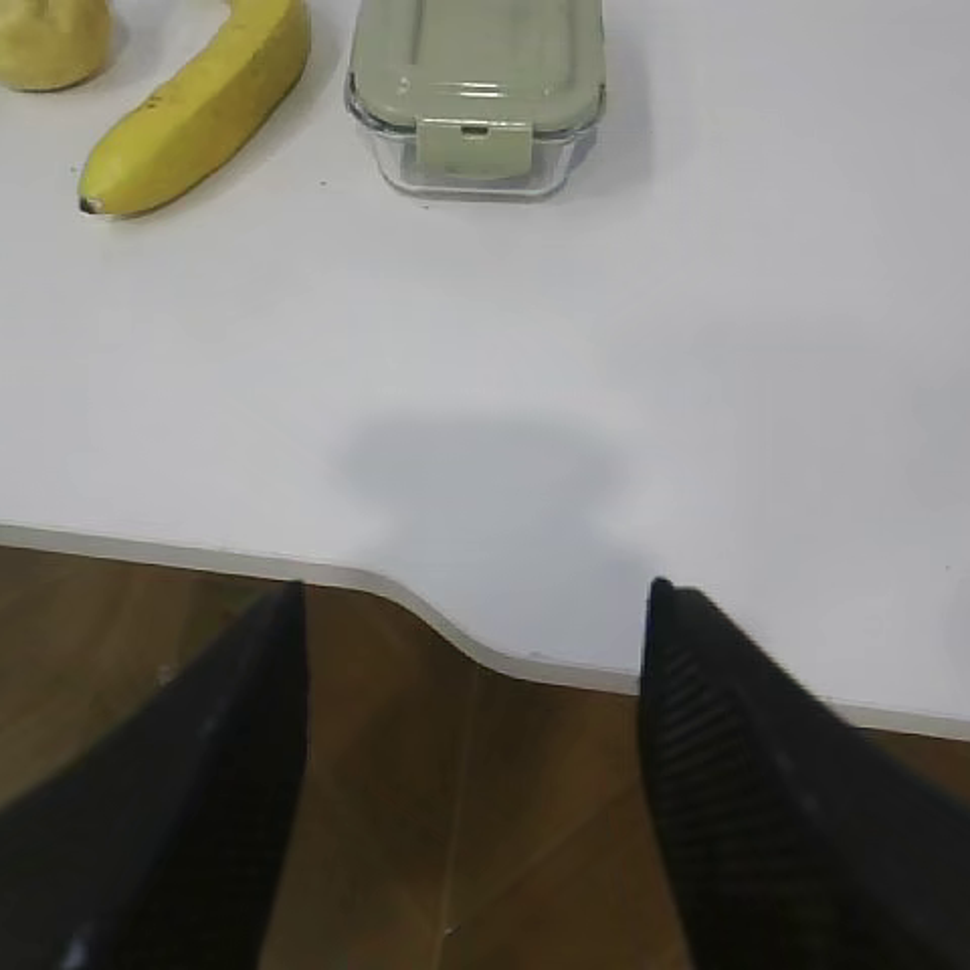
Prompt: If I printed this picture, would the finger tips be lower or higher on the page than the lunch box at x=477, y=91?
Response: In the picture, the finger tips appear lower than the lunch box at x=477, y=91.

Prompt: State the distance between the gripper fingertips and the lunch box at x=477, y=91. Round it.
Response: Approximately 0.32 m.

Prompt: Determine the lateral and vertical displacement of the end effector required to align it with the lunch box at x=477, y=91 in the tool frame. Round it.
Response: Go 0.01 m to the right and 0.04 m up.

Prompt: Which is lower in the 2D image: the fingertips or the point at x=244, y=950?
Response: The point at x=244, y=950 is lower in the 2D image.

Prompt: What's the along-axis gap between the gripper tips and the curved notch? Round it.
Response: 0.18 m ahead.

